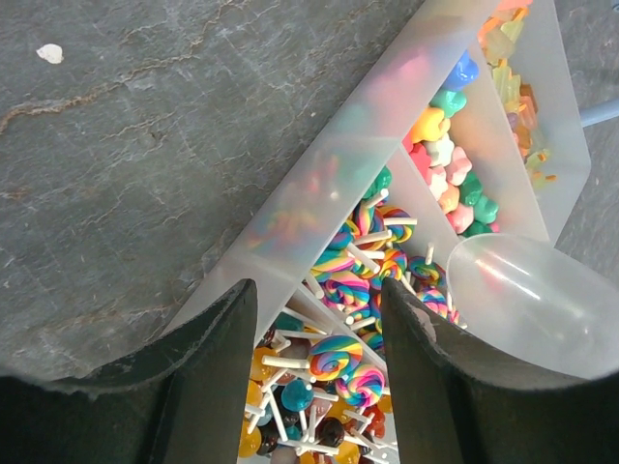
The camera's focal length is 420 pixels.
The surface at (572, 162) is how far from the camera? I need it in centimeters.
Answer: Approximately 30.7 centimeters.
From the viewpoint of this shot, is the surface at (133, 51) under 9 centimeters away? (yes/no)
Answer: no
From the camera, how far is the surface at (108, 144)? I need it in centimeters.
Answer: Roughly 15.7 centimeters.
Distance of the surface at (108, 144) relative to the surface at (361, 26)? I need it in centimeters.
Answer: Somewhere around 14.2 centimeters.
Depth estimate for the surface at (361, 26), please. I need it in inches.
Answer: Looks like 8.7 inches.
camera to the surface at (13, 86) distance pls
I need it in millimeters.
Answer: 137 millimeters.
